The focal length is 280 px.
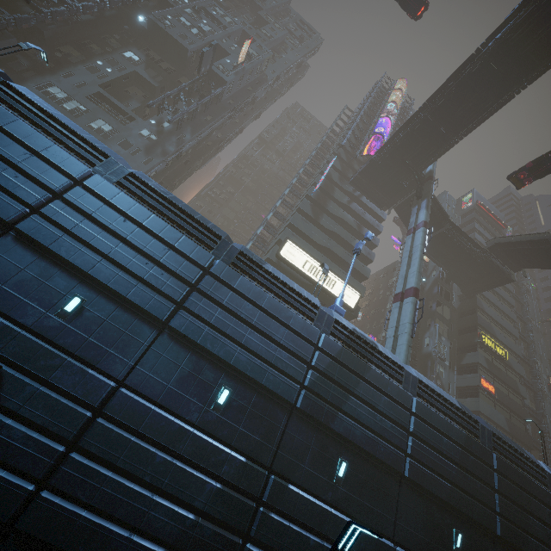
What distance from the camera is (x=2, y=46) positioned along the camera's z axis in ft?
85.6

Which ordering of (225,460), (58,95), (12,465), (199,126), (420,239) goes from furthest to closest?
1. (199,126)
2. (58,95)
3. (420,239)
4. (225,460)
5. (12,465)

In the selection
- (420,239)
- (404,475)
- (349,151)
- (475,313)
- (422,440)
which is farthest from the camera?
(349,151)

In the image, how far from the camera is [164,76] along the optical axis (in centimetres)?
3581

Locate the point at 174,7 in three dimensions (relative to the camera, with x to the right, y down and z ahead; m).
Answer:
(-13.60, -36.05, 37.03)

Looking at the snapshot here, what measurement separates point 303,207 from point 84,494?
31127 mm

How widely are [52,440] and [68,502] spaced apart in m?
1.63

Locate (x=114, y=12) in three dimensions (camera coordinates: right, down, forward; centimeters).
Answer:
(-2005, -3267, 3422)

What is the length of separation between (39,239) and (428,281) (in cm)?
4436

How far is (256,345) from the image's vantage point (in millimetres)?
11320

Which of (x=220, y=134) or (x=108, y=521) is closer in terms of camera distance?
(x=108, y=521)

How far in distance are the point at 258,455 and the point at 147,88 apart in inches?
1669

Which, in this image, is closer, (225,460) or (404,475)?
(225,460)

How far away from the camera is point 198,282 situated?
11.7 metres

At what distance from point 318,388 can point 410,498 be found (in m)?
6.22

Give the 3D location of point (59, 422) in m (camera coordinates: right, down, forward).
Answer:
(-6.08, 4.14, 7.77)

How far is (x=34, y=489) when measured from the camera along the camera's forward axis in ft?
23.3

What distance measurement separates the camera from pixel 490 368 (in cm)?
3422

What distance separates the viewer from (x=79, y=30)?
103ft

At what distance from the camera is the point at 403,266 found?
25.7 m

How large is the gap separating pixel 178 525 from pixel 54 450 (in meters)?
4.09

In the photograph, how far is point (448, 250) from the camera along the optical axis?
3684cm
